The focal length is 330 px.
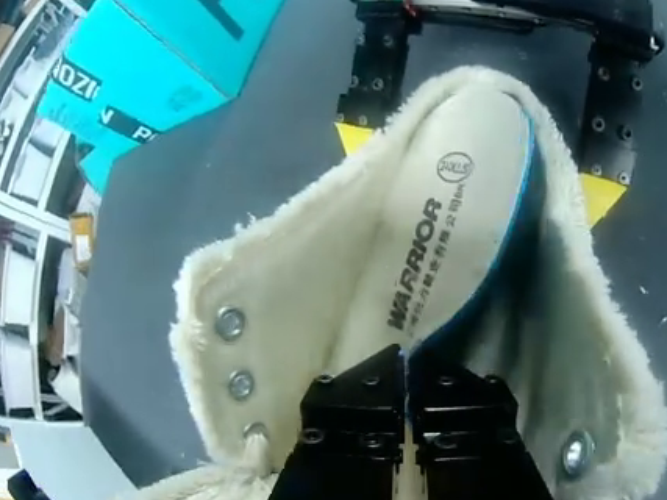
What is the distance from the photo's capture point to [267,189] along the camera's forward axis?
21.1cm

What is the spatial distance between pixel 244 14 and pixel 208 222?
188 millimetres

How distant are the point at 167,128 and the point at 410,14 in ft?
0.943

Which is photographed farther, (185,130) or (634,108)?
(185,130)

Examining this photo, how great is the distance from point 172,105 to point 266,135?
0.123 metres

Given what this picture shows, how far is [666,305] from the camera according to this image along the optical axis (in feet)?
0.279

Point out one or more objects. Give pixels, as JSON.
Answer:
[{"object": "insole", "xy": [436, 236]}]

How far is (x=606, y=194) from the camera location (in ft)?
0.312

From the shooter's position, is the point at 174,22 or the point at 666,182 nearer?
the point at 666,182

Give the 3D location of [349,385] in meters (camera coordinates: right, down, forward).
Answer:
(0.003, 0.038, 0.088)

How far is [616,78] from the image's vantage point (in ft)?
0.249

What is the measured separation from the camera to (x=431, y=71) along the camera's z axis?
0.551 feet

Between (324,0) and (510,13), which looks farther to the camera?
(324,0)

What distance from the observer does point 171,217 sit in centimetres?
26.9

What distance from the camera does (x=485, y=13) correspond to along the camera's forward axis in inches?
3.80

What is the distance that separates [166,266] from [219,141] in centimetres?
11.3

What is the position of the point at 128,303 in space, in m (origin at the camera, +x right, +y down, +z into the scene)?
(-0.212, 0.056, 0.287)

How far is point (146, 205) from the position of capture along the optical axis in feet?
0.999
